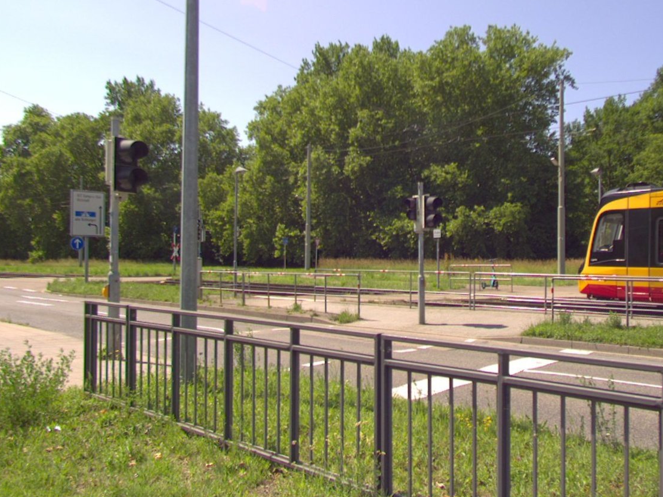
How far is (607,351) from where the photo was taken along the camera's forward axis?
9.96 meters

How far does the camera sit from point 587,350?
10140mm

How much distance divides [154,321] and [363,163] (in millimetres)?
39589

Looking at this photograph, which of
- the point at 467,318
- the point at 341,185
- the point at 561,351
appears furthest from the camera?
the point at 341,185

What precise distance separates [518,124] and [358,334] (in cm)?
4629

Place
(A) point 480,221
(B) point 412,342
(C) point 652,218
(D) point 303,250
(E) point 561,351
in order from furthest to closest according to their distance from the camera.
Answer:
(D) point 303,250 → (A) point 480,221 → (C) point 652,218 → (B) point 412,342 → (E) point 561,351

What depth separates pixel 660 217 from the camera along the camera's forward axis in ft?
50.0

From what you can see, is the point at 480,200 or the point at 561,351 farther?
the point at 480,200

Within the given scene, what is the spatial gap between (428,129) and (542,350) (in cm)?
4688

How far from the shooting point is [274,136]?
66.3 m

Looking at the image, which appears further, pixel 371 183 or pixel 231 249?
pixel 231 249

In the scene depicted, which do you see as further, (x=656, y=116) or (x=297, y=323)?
(x=656, y=116)

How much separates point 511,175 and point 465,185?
13.9 feet

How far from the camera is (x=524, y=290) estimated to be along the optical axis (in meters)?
23.8

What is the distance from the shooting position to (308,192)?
50085 mm

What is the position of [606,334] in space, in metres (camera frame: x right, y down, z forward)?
(4.94, 1.51, 10.34)

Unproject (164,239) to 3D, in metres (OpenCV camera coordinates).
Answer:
(-21.99, -1.15, 81.09)

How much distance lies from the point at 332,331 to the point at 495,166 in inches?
1708

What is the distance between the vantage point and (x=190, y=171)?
6.02m

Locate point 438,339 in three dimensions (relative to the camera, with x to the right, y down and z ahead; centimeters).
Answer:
(214, 177, 1175)

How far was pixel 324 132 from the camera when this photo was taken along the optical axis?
57579 mm

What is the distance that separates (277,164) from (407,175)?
561 inches

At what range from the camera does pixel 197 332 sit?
13307mm
